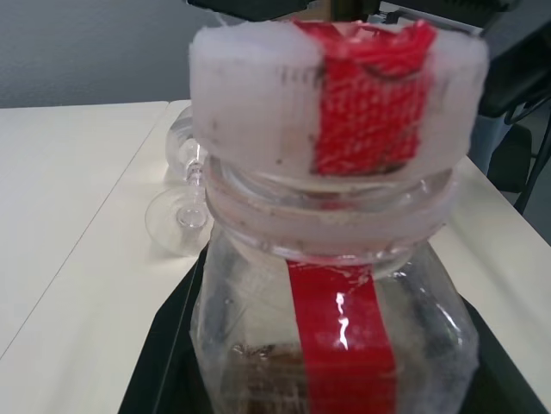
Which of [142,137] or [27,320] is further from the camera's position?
[142,137]

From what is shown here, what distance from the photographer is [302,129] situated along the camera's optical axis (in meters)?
0.083

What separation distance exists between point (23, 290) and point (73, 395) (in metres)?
0.109

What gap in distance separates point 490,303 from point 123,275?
0.897 ft

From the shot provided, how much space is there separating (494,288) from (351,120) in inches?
9.19

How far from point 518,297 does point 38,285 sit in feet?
1.182

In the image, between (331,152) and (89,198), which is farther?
(89,198)

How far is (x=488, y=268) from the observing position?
26.1 cm

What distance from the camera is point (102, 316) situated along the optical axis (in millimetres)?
239

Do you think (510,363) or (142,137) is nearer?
(510,363)

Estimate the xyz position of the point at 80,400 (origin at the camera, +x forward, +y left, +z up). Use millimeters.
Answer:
(194, 113, -111)

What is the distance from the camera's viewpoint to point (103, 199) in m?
0.346

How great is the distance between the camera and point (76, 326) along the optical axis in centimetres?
23.4

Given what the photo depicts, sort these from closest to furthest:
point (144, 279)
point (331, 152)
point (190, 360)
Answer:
1. point (190, 360)
2. point (331, 152)
3. point (144, 279)

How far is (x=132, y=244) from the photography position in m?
0.293

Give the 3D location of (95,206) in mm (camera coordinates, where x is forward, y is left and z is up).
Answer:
(337, 181, 3)

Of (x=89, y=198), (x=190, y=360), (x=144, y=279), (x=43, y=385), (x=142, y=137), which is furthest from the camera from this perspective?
(x=142, y=137)

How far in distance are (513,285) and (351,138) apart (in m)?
0.241

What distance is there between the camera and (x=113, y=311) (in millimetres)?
242

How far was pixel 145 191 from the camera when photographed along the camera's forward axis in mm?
352

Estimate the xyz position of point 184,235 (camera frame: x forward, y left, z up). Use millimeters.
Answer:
(297, 80, -23)

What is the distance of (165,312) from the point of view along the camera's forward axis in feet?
0.223
